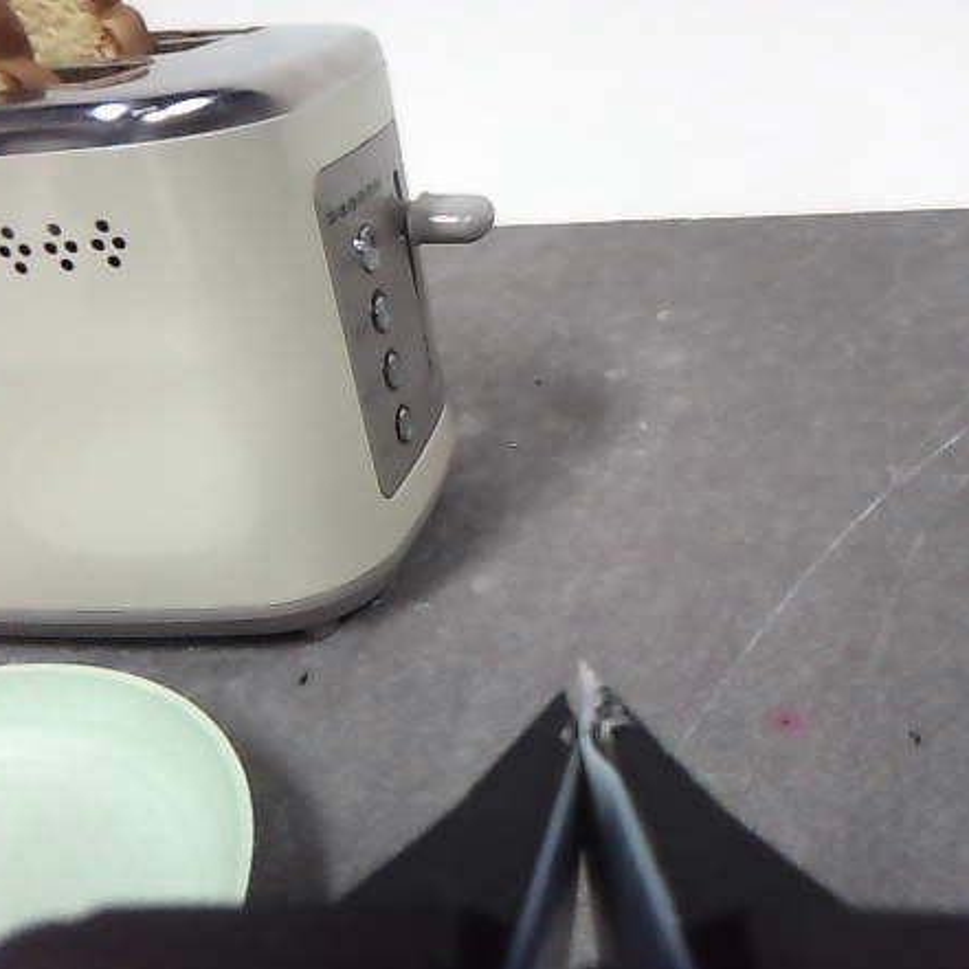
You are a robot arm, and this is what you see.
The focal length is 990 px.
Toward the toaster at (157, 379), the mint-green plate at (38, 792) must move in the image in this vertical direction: up.
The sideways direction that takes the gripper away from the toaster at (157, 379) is right.
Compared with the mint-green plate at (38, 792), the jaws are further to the right in the image.
